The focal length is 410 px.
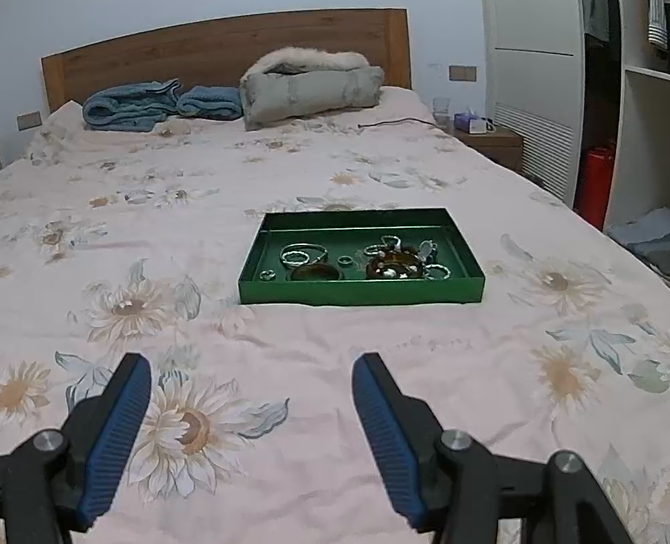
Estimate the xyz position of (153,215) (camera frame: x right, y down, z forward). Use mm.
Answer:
(-352, -109, 739)

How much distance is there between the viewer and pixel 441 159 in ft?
3.423

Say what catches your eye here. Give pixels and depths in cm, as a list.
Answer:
- grey fur-trimmed coat (311, 85): 139.2 cm
- wide bed (191, 215): 73.2 cm
- shallow green rectangular jewelry tray (361, 292): 47.8 cm

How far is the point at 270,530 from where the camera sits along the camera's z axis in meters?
0.248

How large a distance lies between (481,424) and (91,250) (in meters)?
0.641

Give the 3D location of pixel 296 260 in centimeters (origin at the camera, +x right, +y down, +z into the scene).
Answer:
(-5.4, -1.6, 58.2)

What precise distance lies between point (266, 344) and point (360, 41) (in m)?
1.772

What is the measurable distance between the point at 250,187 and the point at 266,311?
1.524 ft

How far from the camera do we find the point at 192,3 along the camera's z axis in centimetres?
156.0

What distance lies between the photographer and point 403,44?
69.44 inches

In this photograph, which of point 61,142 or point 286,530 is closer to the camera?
point 286,530

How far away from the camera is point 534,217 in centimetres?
69.0

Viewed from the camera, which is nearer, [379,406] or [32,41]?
[379,406]

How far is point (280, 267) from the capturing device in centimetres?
57.0

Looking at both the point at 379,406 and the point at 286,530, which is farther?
the point at 286,530

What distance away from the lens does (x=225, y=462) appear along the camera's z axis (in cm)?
29.3

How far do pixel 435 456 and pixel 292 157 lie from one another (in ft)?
3.499

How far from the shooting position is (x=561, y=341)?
1.333 feet
